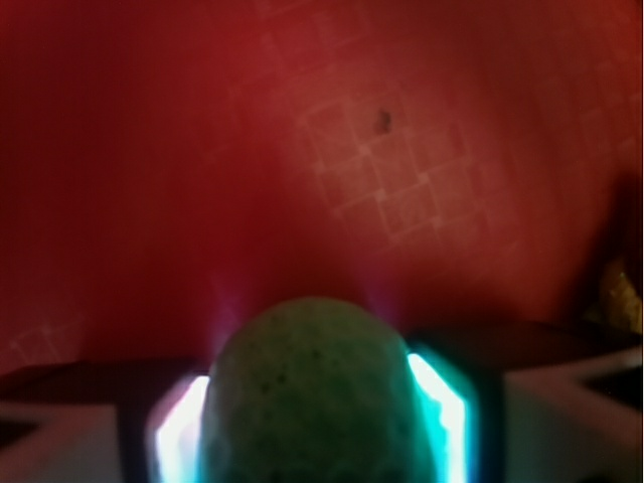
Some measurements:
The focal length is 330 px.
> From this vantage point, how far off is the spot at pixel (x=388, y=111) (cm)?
6.4cm
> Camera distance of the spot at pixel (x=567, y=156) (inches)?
2.6in
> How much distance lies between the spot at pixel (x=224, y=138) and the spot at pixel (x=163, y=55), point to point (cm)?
1.9cm
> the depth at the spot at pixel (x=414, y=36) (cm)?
6.2cm
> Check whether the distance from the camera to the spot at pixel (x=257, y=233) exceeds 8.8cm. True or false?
False
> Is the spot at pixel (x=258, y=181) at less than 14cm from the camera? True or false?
True
